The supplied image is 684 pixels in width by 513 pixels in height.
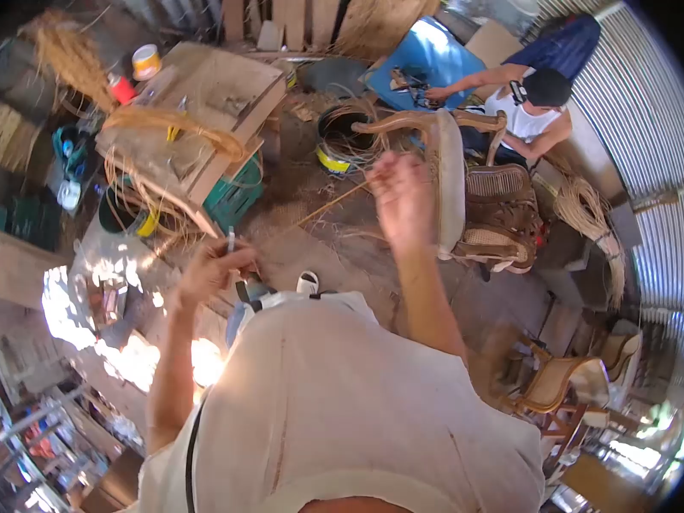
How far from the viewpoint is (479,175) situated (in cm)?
127.2

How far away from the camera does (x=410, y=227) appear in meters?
0.347

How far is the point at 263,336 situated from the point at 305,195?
1216 mm

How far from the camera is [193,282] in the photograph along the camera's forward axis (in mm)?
323

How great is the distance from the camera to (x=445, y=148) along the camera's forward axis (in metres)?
0.873

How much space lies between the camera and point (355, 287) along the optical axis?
1.455 metres

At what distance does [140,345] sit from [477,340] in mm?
2239

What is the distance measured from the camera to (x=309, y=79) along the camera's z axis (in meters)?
1.499

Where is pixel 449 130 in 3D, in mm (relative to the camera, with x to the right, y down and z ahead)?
(423, -494, 884)

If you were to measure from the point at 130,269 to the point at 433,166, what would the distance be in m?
1.683

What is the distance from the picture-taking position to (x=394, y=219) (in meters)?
0.361

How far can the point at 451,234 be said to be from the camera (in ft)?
2.801

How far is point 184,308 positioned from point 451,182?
88.9 centimetres

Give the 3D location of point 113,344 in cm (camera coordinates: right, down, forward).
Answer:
(-153.5, 57.0, 118.9)

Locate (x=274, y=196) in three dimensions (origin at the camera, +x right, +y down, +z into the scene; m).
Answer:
(-0.376, -0.344, 1.426)

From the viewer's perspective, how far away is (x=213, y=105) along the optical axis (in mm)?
599
